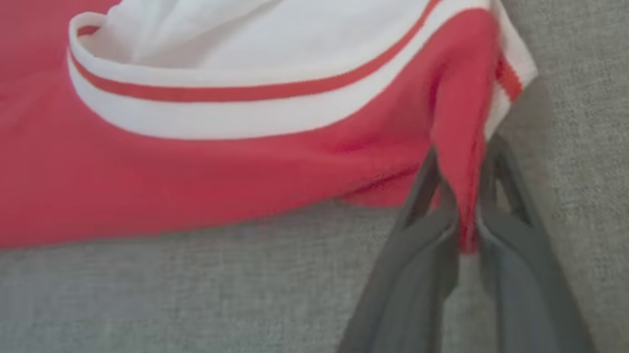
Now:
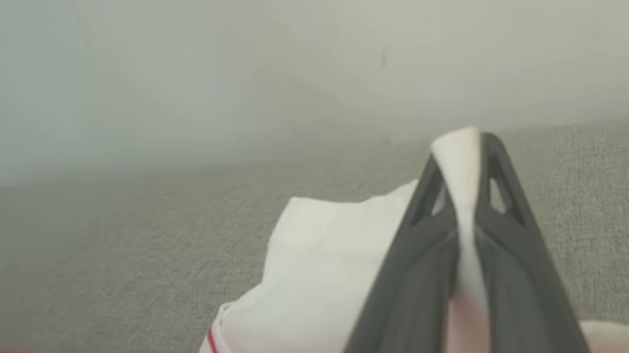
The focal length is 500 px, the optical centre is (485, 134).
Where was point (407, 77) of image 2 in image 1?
out of view
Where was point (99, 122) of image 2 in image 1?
out of view
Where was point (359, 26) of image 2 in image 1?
out of view
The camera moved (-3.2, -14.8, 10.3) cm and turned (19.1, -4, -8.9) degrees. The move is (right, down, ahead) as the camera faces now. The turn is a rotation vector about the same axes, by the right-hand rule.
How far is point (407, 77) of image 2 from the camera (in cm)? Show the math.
In image 1: out of view, so can't triangulate
Depth ≈ 43.9 cm
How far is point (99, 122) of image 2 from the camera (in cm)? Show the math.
In image 1: out of view, so can't triangulate
Depth ≈ 51.3 cm
